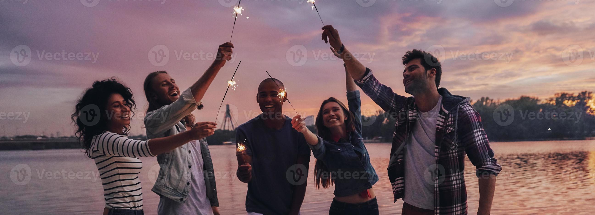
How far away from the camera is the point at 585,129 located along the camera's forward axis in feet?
229

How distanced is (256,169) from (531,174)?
69.0 feet

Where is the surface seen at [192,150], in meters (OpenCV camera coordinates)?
(-0.94, 0.38, 3.46)

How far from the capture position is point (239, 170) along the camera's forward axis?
3269 millimetres

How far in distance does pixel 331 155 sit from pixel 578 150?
1648 inches

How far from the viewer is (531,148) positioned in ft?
142

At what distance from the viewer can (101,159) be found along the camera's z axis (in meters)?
2.88

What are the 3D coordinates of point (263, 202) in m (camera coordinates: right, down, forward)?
(-0.31, 0.85, 3.46)

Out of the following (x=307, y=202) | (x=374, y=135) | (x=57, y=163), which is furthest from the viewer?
(x=374, y=135)

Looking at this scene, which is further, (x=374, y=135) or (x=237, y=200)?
(x=374, y=135)

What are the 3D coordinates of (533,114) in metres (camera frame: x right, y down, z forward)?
(40.83, 1.29, 66.97)

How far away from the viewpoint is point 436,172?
312 cm

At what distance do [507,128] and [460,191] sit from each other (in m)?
69.3

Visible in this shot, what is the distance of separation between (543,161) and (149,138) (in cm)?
2964

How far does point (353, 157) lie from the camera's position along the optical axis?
387 centimetres

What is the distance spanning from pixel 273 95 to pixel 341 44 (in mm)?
769

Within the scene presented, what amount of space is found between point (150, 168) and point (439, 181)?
111ft

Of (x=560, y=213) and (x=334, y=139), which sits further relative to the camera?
(x=560, y=213)

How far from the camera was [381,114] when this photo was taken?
228 ft

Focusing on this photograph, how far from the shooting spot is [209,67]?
9.58ft

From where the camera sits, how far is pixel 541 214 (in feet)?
36.2

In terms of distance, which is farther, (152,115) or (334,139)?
(334,139)

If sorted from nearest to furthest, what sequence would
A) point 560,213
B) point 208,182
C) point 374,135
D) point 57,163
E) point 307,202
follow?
point 208,182 < point 560,213 < point 307,202 < point 57,163 < point 374,135
